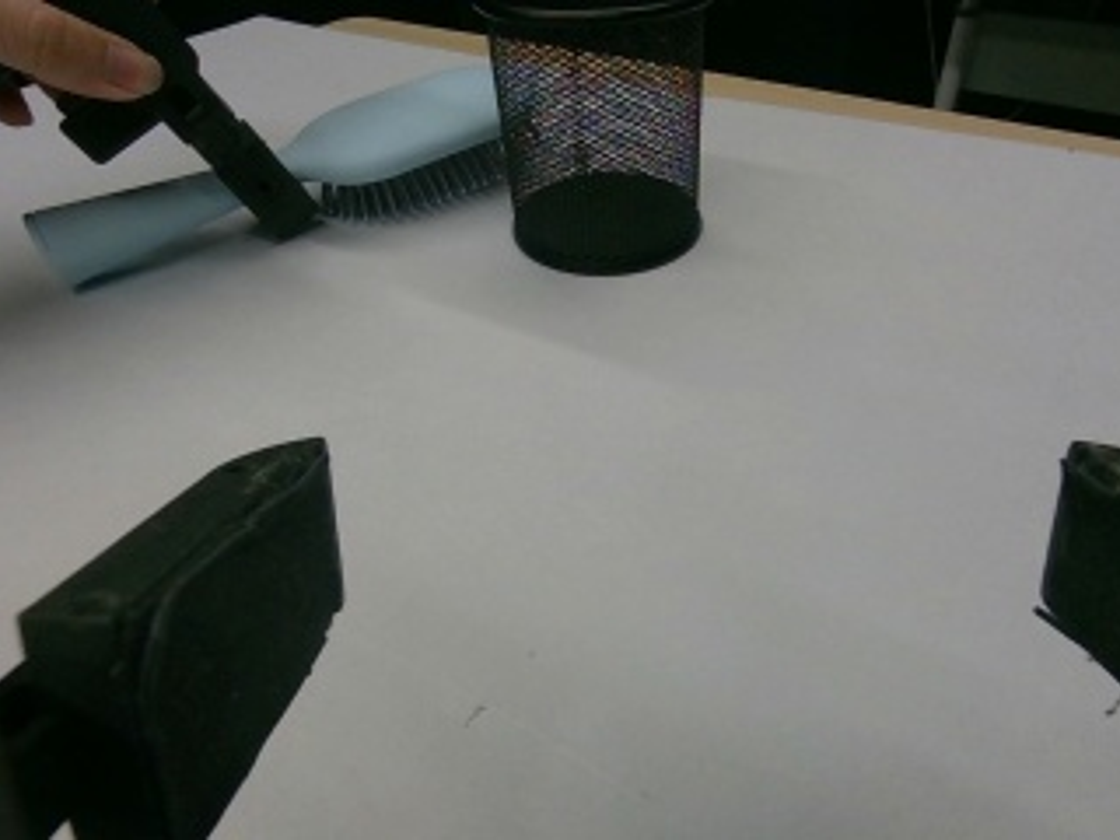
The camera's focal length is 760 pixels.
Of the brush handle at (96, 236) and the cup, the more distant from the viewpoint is the brush handle.
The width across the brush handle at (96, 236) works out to 1.1 in.
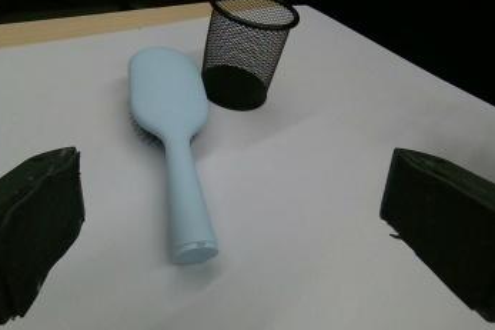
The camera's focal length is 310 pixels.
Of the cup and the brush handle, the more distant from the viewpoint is the cup.
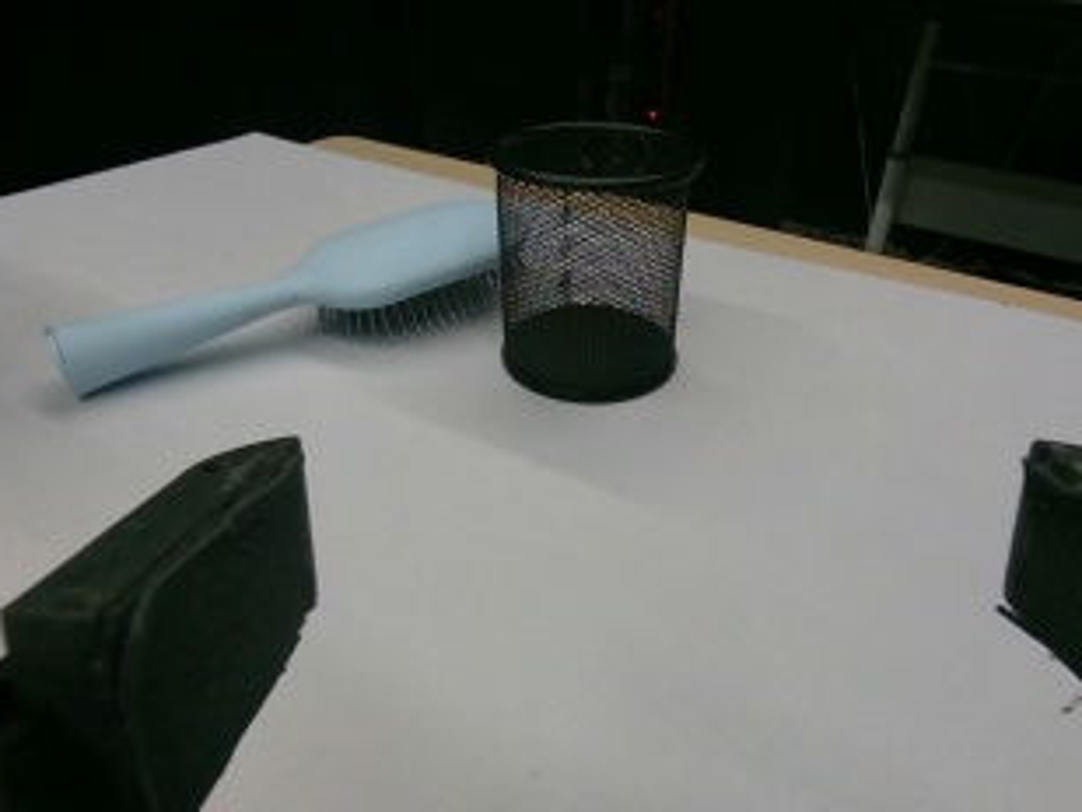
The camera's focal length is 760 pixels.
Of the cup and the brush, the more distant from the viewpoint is the brush.
